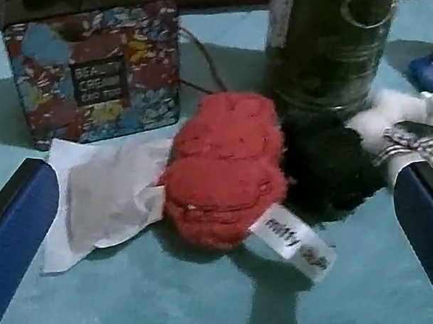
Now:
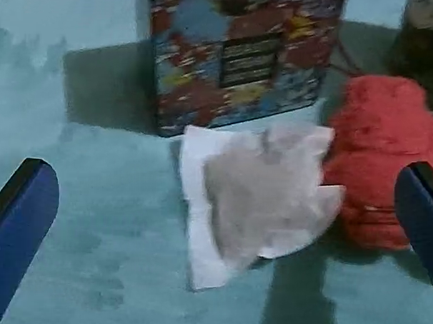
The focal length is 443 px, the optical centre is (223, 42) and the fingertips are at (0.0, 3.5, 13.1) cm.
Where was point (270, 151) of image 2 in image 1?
[117, 159]
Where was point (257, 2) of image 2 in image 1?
[92, 29]
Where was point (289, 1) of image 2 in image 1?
[121, 27]
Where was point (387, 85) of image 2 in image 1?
[230, 100]
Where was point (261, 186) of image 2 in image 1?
[98, 187]
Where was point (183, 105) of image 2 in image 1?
[50, 121]
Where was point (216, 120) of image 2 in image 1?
[84, 136]
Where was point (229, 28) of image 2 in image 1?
[72, 52]
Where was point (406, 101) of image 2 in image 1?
[243, 113]
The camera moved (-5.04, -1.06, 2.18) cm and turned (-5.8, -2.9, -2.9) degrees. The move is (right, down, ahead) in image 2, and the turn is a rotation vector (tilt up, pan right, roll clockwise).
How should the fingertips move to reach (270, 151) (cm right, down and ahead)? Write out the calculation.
In image 1: (117, 159)
Lens distortion: small
Without the rotation = (117, 159) rotated by (5.8, 2.9, 2.9) degrees = (138, 106)
Disparity in x = 138 - 270 = -132 px
Pixels from centre = 138 - 223 = -85 px
Depth = (focal length × move right - pixels from centre × move ahead) / disparity = (443 × (-5.04) - (-85) × 2.18) / (-132) = (-2232.72 - (-185.3)) / (-132) = -2047.42 / (-132) = 15.5 cm
Right of the camera = (x - centre x) × depth / focal length = (270 - 223) × 15.5 / 443 = 1.6 cm
Down from the camera = (y - centre y) × depth / focal length = (151 - 42) × 15.5 / 443 = 3.8 cm
Offset = (right, down, depth) - fingertips = (1.6, 3.8, 15.5) - (0.0, 3.5, 13.1) = (1.6, 0.3, 2.4) cm
Would closing now pinch that exact spot? no
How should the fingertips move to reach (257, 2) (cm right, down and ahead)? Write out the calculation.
In image 1: (92, 29)
Lens distortion: small
Without the rotation = (92, 29) rotated by (5.8, 2.9, 2.9) degrees = (117, -22)
Disparity in x = 117 - 257 = -140 px
Pixels from centre = 117 - 223 = -106 px
Depth = (focal length × move right - pixels from centre × move ahead) / disparity = (443 × (-5.04) - (-106) × 2.18) / (-140) = (-2232.72 - (-231.08)) / (-140) = -2001.64 / (-140) = 14.3 cm
Right of the camera = (x - centre x) × depth / focal length = (257 - 223) × 14.3 / 443 = 1.1 cm
Down from the camera = (y - centre y) × depth / focal length = (2 - 42) × 14.3 / 443 = -1.3 cm
Offset = (right, down, depth) - fingertips = (1.1, -1.3, 14.3) - (0.0, 3.5, 13.1) = (1.1, -4.8, 1.2) cm
Would closing now pinch that exact spot? no
